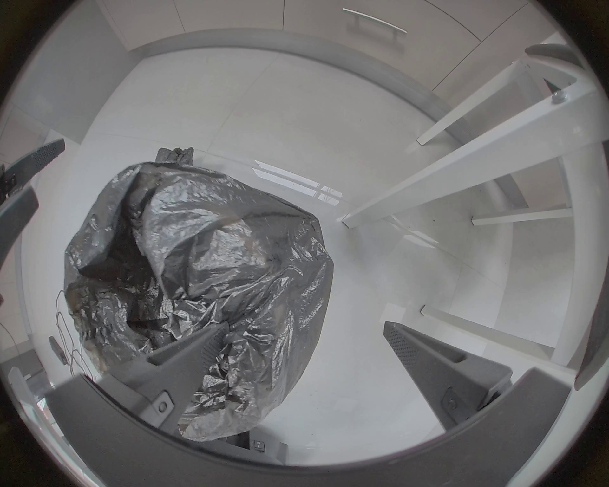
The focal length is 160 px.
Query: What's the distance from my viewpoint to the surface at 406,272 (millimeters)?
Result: It's 376 millimeters away.
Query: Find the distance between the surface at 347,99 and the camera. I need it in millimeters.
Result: It's 368 millimeters away.
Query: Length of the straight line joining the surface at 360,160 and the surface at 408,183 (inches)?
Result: roughly 10.2 inches
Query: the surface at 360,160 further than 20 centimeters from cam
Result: Yes
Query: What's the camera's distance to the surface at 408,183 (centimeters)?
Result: Approximately 15.2 centimeters.
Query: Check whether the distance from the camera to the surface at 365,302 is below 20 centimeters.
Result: No
